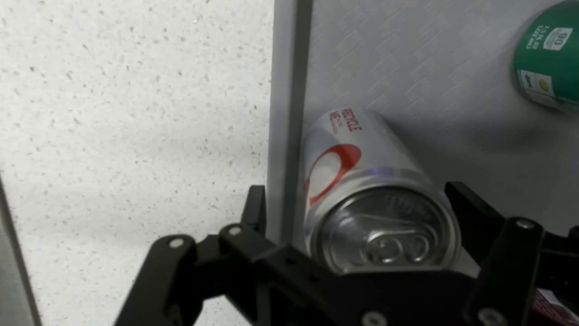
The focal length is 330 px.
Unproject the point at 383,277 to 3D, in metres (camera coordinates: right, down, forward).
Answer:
(0.025, 0.033, 0.091)

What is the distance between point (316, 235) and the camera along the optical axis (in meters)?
0.123

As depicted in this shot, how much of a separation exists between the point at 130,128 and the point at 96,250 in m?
0.106

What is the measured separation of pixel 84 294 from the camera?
0.269m

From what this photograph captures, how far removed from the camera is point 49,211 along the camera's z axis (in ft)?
0.783

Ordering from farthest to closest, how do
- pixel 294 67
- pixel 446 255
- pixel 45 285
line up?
pixel 45 285 > pixel 294 67 > pixel 446 255

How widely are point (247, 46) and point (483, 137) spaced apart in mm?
160

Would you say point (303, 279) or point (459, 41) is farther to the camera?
point (459, 41)

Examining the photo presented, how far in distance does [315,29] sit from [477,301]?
0.158m

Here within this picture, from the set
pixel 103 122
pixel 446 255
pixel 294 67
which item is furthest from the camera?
pixel 103 122

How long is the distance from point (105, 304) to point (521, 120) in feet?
1.111

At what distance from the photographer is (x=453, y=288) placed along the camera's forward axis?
0.087m

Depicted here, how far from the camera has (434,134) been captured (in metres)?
0.213

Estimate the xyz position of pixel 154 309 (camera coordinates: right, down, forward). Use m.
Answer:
(-0.033, 0.036, 0.078)

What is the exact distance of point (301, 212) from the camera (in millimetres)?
235

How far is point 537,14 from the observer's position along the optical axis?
185mm

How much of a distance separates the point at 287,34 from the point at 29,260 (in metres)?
0.260

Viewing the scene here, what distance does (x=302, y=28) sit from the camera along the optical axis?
0.183 m

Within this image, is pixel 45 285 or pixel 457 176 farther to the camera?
pixel 45 285

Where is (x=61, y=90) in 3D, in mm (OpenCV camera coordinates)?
(-143, -42, 205)

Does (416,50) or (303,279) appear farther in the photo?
(416,50)

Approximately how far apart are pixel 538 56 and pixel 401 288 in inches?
6.04

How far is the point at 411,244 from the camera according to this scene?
0.405 feet
